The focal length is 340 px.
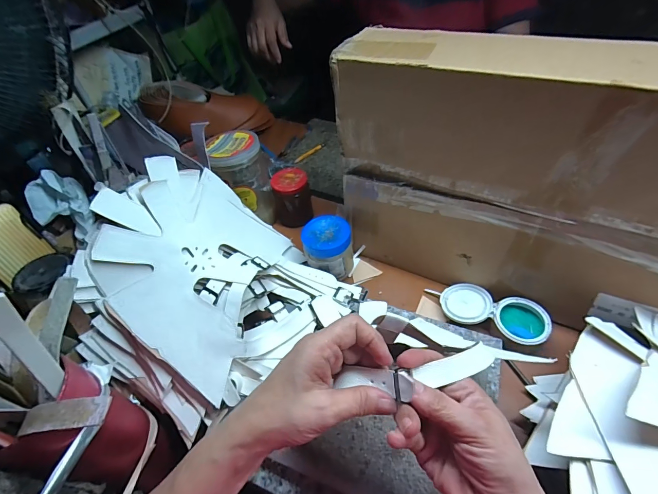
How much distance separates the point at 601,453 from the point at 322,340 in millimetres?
264

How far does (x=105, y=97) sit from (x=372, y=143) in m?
0.703

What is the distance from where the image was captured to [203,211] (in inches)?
18.02

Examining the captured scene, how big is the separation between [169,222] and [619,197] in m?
0.500

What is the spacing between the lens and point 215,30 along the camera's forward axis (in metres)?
1.153

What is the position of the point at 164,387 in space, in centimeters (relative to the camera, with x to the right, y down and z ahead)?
(-19.6, 16.8, 40.4)

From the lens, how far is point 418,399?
0.239 m

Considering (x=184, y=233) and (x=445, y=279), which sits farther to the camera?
(x=445, y=279)

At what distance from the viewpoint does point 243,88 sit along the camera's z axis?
135.1 centimetres

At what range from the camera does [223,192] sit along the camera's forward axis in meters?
0.491

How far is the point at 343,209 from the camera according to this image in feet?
1.766

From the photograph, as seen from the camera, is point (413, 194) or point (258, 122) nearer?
point (413, 194)

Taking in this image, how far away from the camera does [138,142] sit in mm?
550

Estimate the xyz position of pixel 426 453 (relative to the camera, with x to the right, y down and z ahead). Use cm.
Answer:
(7.2, 15.2, 25.0)

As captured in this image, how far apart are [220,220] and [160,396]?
0.233 m

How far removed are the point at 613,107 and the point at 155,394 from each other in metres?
0.552

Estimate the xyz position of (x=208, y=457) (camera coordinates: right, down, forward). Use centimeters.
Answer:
(-8.0, 14.0, 22.6)

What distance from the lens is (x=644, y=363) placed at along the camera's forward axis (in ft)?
1.111

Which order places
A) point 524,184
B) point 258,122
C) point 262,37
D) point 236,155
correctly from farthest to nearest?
1. point 258,122
2. point 262,37
3. point 236,155
4. point 524,184

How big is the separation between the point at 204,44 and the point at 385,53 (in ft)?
3.299

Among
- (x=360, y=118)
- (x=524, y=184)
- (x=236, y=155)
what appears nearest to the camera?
(x=524, y=184)

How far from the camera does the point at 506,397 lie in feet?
1.394

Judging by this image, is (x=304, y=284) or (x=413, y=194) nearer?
(x=413, y=194)
